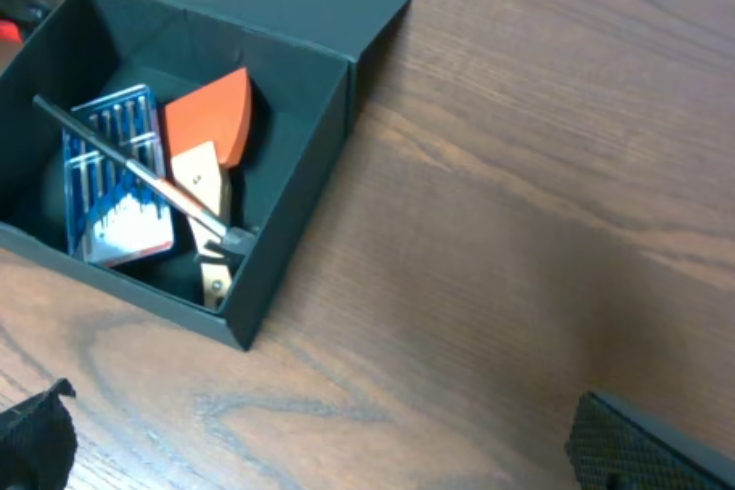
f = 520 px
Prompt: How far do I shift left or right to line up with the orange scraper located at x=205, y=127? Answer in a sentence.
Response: I'd say 7.9cm to the left.

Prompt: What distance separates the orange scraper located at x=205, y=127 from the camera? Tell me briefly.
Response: Around 36.0cm.

